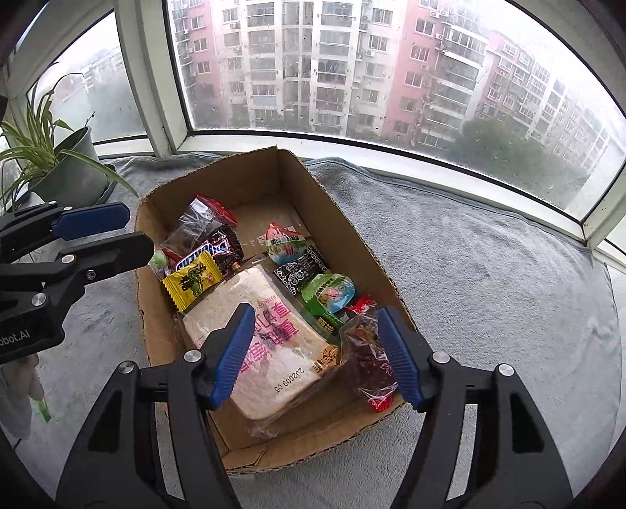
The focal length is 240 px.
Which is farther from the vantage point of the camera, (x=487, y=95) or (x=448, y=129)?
(x=448, y=129)

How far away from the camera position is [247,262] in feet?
0.655

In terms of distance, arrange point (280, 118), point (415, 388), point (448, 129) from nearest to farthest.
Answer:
point (415, 388) < point (448, 129) < point (280, 118)

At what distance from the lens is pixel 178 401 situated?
51mm

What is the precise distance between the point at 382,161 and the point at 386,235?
11.9 cm

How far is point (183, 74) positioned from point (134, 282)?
0.302 metres

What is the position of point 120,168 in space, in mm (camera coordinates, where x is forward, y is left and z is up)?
(322, 361, 148)

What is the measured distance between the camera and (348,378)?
0.144m

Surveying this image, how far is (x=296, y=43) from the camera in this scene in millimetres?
216

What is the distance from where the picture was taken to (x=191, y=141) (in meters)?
0.334

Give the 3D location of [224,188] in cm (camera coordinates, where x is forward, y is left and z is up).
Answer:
(25.0, 10.0, 6.6)

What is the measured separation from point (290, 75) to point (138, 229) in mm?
258

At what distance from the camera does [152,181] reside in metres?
0.305

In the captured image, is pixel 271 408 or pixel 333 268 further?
pixel 333 268

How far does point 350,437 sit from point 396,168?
31.5cm

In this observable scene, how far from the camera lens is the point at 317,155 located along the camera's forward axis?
31.1 centimetres

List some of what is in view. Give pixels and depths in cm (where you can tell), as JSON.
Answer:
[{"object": "grey towel", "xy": [489, 274], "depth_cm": 23.6}, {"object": "yellow candy packet", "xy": [192, 284], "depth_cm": 16.6}, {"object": "wrapped bread slice", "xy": [270, 352], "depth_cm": 14.5}, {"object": "open cardboard box", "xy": [352, 235], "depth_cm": 18.6}, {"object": "potted plant", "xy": [67, 165]}]

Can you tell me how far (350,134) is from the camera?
318mm
